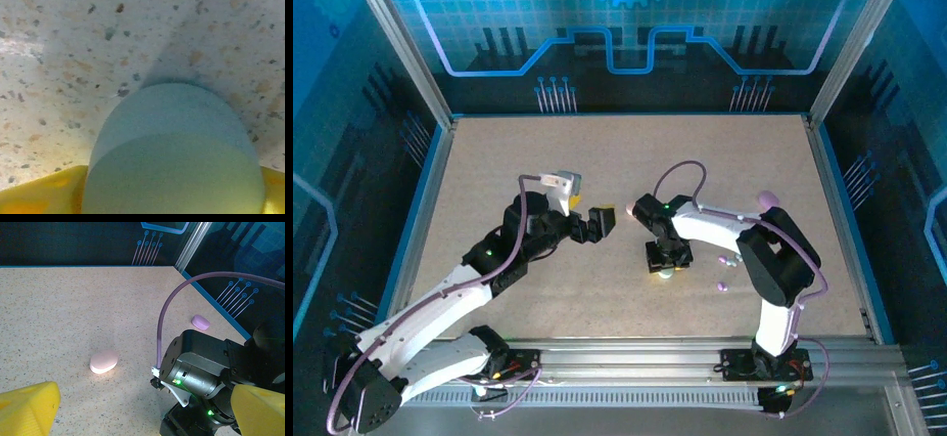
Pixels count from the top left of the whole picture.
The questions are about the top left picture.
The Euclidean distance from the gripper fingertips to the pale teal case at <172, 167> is 29 mm.
